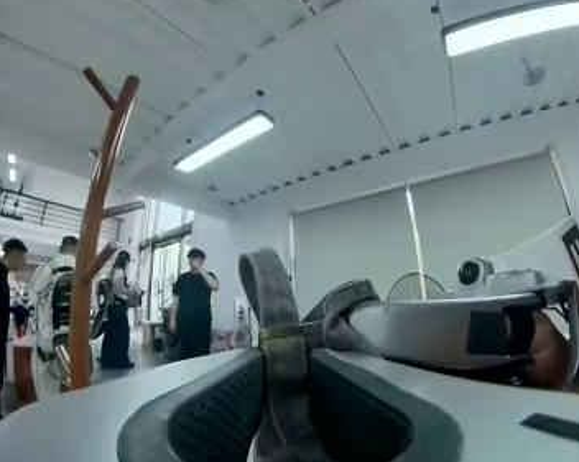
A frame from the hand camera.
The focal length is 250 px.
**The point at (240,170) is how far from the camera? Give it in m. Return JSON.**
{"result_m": 3.30}

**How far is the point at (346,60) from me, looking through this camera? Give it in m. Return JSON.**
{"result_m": 1.63}

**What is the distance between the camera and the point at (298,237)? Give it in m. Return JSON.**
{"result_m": 3.76}

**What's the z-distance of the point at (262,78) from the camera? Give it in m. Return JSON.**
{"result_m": 1.79}

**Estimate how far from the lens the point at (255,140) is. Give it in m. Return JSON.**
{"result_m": 2.65}

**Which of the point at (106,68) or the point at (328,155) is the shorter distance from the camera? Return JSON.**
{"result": "point at (106,68)"}

